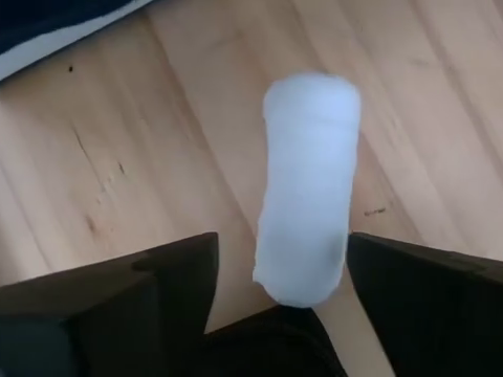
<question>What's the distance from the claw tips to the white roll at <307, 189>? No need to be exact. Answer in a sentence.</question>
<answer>From the fingertips, the distance to the white roll at <307, 189> comes to 2cm.</answer>
